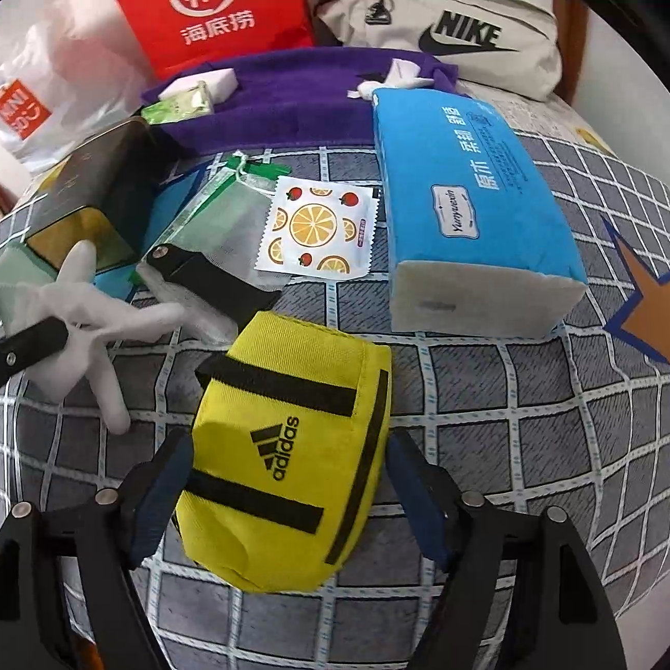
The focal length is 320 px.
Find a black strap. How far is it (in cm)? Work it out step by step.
Location: (281, 387)
Edge pixels: (197, 367), (355, 399)
Span in pixels = √((355 - 197)² + (399 - 367)²) = 161 px
Physical span ≈ 6.4 cm
Distance from the camera = focal length · physical span / span in pixels = 320 · 6.4 / 161 = 12.7 cm
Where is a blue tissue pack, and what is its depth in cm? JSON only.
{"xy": [484, 256], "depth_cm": 9.1}
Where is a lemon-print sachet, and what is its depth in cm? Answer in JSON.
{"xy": [318, 224], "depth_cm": 16.8}
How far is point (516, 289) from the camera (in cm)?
9.7
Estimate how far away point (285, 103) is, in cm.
18.1
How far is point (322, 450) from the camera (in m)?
0.111
